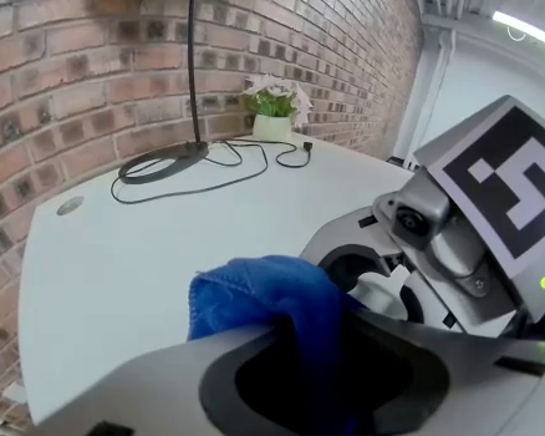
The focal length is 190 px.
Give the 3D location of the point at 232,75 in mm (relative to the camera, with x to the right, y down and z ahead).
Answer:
(-133, -403, 471)

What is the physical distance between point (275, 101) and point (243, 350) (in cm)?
58.6

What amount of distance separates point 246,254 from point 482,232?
198mm

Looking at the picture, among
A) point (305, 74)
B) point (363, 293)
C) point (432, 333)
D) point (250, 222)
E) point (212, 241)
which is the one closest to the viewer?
point (432, 333)

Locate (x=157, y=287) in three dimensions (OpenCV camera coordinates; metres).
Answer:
(-0.112, 0.065, 0.169)

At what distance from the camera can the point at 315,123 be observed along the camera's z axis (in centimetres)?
86.2

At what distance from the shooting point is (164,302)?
0.16 m

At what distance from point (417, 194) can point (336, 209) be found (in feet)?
0.69

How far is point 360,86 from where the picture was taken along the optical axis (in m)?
1.00

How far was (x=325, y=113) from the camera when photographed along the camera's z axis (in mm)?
886

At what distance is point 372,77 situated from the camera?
1.07 metres

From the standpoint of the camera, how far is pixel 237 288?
107 millimetres

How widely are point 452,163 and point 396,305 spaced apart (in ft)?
0.48

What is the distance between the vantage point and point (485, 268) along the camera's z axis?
5.2cm

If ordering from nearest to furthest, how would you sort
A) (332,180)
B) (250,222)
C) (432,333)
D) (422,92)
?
(432,333), (250,222), (332,180), (422,92)

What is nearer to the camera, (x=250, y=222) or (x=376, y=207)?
(x=376, y=207)

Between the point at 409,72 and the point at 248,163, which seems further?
the point at 409,72

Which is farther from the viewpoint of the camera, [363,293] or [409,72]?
[409,72]

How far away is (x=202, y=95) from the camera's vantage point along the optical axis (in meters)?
0.45

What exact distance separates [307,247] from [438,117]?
11.688 ft

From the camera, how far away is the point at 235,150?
0.48 m

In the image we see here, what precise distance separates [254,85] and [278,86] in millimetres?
75

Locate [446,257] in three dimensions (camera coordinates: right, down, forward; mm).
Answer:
(81, 20, 65)
